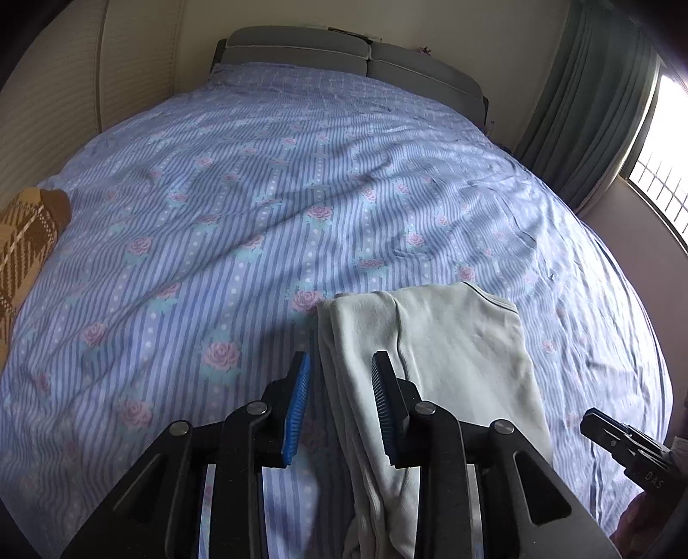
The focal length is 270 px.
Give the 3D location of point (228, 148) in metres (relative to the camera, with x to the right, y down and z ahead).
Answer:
(-0.159, -0.205, 0.314)

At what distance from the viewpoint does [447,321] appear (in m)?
0.177

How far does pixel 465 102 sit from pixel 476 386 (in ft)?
6.400

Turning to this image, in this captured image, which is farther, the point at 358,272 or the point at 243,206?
the point at 243,206

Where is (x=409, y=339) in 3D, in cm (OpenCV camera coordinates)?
(4.3, 2.9, 15.8)

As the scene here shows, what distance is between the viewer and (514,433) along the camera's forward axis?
0.060 m

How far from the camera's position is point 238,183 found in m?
0.260

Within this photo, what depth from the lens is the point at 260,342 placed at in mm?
159

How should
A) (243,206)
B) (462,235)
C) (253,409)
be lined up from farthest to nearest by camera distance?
(462,235) → (243,206) → (253,409)

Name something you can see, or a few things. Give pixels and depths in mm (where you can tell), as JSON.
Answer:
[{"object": "blue striped floral bedspread", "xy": [257, 224], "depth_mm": 218}, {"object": "brown plaid cloth", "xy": [25, 245]}, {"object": "grey headboard", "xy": [344, 56]}, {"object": "folded pale green garment", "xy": [452, 357], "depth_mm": 162}]

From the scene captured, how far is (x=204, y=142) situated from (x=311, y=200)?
23.2 centimetres

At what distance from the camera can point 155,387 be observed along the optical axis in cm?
12.2

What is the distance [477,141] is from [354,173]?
44.34 inches

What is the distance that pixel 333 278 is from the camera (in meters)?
0.201

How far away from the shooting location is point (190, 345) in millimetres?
145

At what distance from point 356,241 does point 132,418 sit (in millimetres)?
219

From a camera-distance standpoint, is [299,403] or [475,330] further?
[475,330]

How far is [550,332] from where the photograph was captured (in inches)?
9.11
